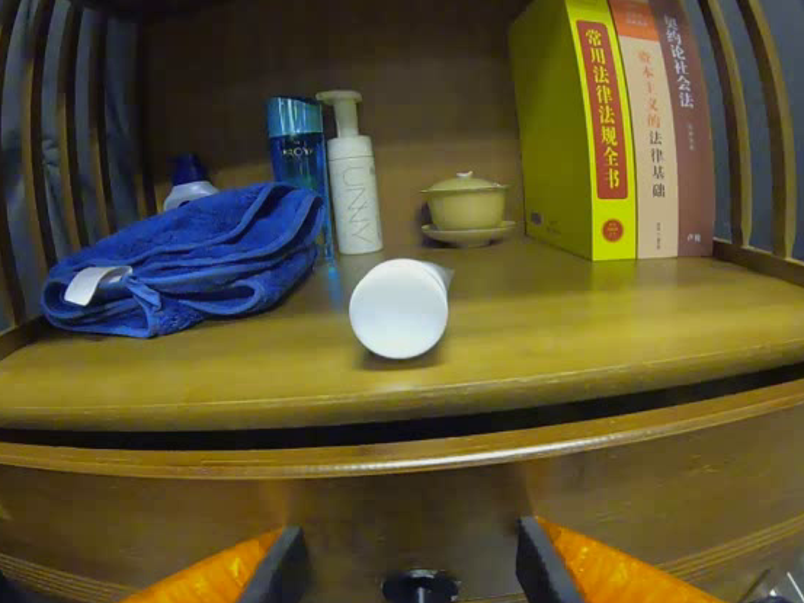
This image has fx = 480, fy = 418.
Input: If rows were numbered upward starting from the bottom edge, which of the cup or the white pump bottle at (349, 148) would be in a lower-numbered row?
Output: The cup
Input: If someone denied that the white pump bottle at (349, 148) is farther from the camera than the cup, would they be wrong or right?
Output: Wrong
Input: With only the camera's flash lighting them and equally reflective surfaces, which should I tell someone will look brighter, the white pump bottle at (349, 148) or the cup?
Output: The cup
